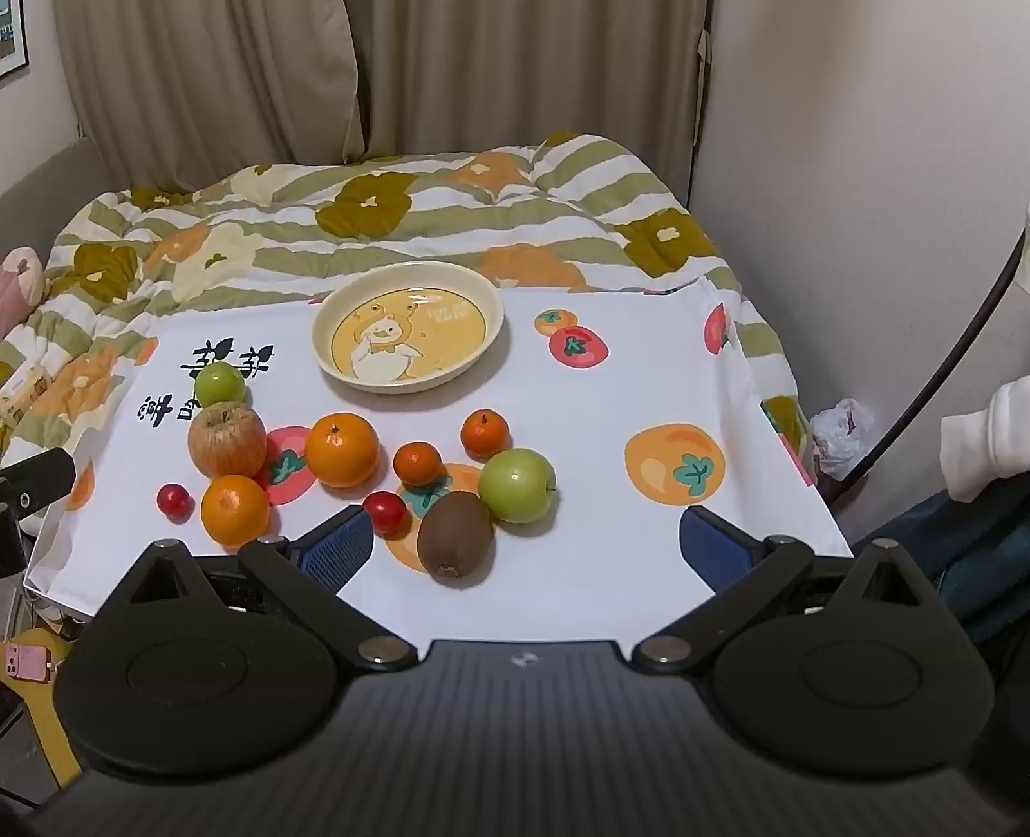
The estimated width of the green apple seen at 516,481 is 0.053 m.
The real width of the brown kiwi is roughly 0.049 m.
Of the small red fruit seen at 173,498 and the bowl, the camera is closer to the small red fruit.
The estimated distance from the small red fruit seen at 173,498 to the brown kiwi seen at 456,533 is 0.255 m.
